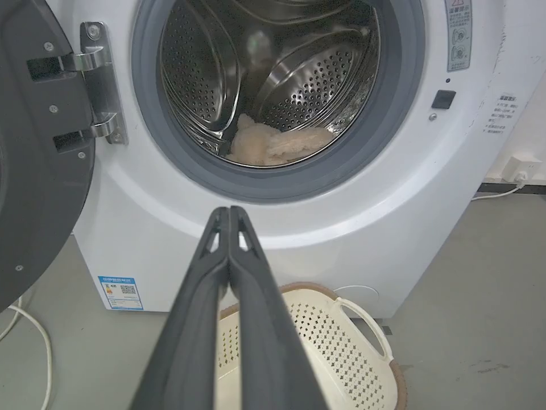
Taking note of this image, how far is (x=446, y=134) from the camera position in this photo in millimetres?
386

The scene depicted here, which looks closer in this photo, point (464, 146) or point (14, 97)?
point (14, 97)

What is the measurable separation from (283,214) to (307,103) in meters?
0.40

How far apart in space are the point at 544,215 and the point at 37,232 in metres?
1.46

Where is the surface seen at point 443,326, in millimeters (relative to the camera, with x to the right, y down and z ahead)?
(382, 274, 667)

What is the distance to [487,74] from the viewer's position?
333 millimetres

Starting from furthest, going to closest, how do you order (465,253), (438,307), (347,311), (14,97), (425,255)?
(465,253)
(438,307)
(347,311)
(425,255)
(14,97)

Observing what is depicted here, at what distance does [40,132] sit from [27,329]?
1.712 feet

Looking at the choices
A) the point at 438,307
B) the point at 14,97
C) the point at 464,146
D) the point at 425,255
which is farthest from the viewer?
the point at 438,307

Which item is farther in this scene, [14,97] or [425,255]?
[425,255]

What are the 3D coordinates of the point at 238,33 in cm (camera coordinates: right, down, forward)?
(-8.0, -39.3, 61.6)

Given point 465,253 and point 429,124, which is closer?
point 429,124

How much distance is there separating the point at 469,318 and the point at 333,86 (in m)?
0.64

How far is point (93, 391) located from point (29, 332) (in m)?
0.21

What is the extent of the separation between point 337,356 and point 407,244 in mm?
243

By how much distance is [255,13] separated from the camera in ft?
1.95

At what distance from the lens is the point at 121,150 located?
35.8 cm

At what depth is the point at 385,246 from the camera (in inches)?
19.03

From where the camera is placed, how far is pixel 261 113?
731 millimetres

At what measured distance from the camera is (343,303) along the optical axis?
493 millimetres

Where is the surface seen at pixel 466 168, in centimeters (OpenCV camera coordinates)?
(26.0, -4.9, 40.0)

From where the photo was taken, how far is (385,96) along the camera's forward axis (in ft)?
1.21

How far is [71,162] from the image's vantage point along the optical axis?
284 mm
